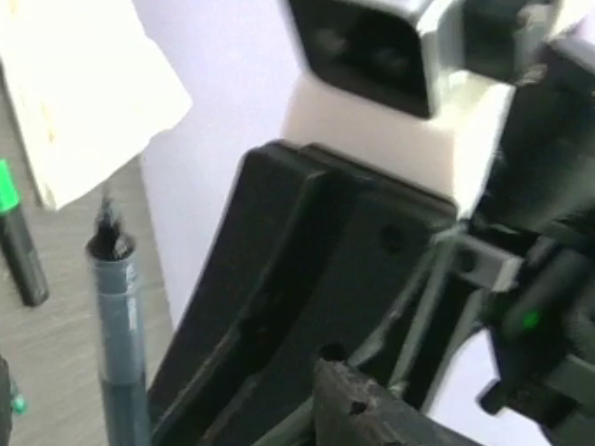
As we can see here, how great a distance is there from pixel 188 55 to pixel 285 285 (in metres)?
0.655

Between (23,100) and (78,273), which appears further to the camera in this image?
(78,273)

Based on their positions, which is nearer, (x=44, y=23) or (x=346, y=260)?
(x=346, y=260)

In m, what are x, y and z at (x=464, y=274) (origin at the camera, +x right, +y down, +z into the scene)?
(0.041, 0.013, 0.201)

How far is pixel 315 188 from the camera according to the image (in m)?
0.203

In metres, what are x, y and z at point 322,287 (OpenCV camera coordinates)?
(0.005, 0.016, 0.192)

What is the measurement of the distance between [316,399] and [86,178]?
531 millimetres

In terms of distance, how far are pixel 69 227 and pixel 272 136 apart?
270 millimetres

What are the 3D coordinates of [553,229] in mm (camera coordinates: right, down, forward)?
(82, 3, 263)

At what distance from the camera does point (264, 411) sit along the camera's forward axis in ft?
0.599

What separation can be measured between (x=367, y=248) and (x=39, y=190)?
436mm

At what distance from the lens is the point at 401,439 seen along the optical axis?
0.098 metres

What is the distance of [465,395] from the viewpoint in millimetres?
770

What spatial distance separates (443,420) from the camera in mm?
775

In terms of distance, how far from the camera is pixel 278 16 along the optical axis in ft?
2.640

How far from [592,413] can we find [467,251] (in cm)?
11.0

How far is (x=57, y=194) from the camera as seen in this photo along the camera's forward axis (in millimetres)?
581

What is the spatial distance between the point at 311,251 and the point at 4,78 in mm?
426

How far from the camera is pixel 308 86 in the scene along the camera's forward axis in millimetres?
220

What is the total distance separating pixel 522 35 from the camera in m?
0.189

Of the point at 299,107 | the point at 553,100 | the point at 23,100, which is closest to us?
the point at 299,107

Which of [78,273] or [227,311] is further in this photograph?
[78,273]

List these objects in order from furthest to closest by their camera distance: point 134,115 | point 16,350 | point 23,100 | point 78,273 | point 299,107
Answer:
point 134,115 > point 78,273 > point 23,100 > point 16,350 > point 299,107
